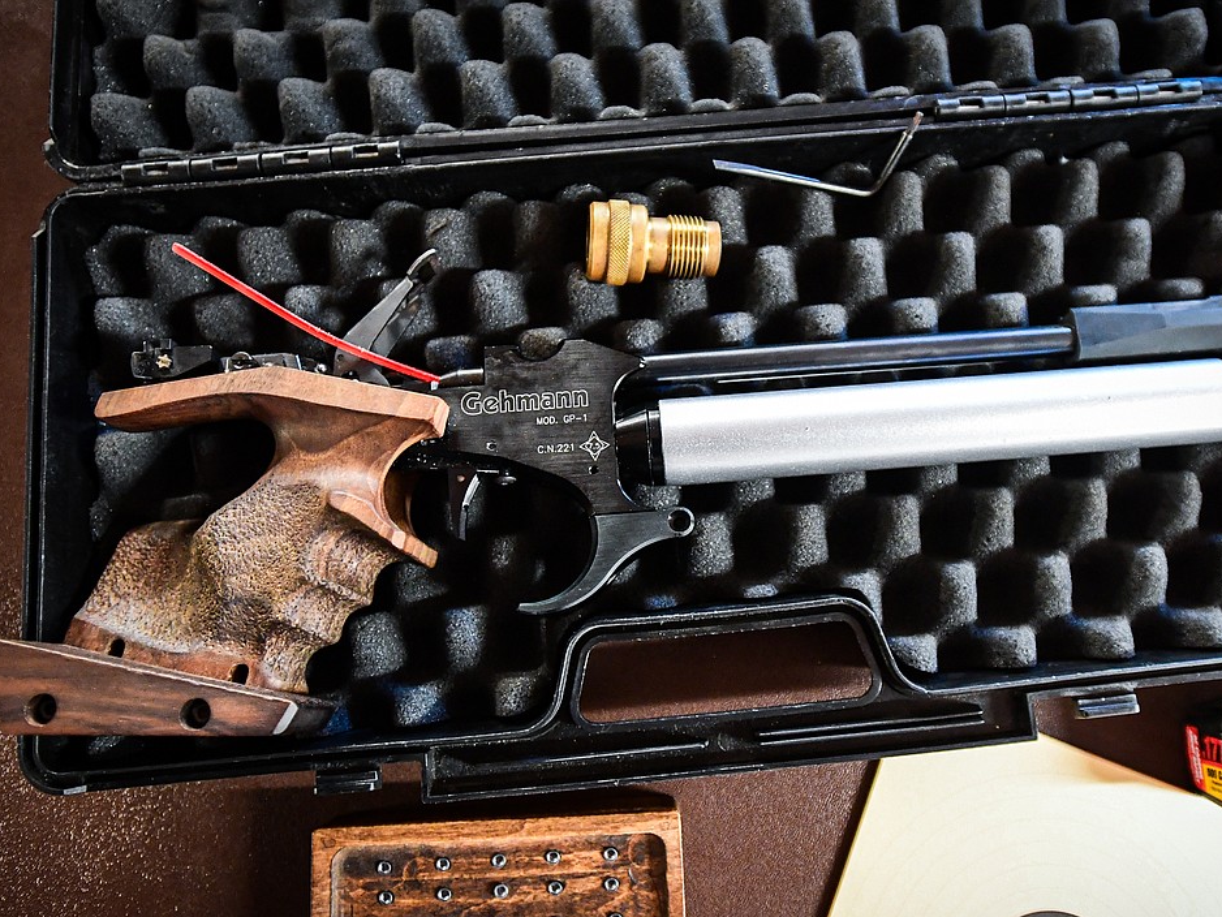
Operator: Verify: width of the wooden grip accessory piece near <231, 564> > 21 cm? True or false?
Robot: false
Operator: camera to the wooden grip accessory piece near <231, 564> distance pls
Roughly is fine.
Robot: 30 cm
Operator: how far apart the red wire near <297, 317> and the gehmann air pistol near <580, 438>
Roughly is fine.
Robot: 11 cm
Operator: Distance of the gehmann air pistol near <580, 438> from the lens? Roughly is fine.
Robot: 32 cm
